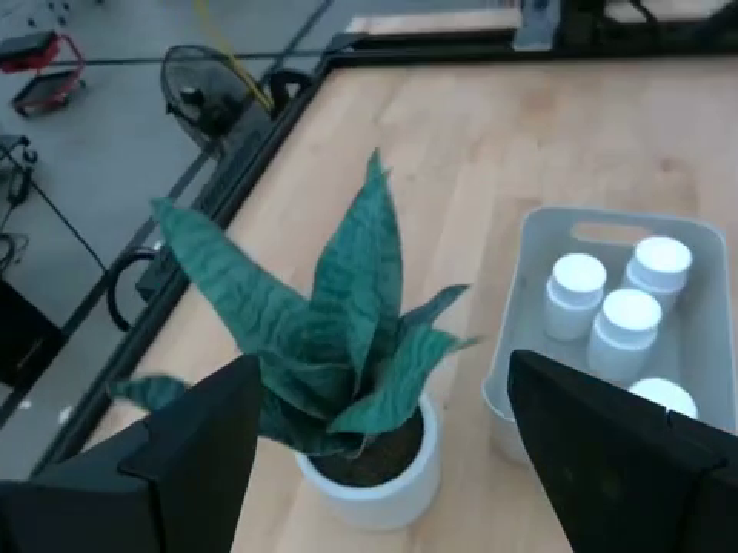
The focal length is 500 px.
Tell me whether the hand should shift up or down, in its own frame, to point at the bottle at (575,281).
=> Move the gripper down.
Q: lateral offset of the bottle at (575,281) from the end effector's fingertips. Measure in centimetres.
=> About 16.2 centimetres to the right, I think.
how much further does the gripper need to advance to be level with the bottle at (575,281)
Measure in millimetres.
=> The bottle at (575,281) is 241 millimetres ahead.
